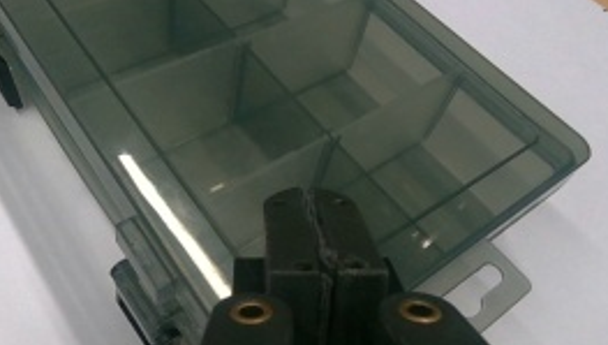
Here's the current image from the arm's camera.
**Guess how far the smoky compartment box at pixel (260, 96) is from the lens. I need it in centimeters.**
17.7 cm

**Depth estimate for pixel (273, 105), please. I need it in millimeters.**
173 mm

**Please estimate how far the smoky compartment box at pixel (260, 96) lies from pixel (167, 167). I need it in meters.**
0.055 m

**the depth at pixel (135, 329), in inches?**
5.6 in

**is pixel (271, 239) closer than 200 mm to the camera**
yes

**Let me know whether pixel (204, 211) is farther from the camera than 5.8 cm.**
yes

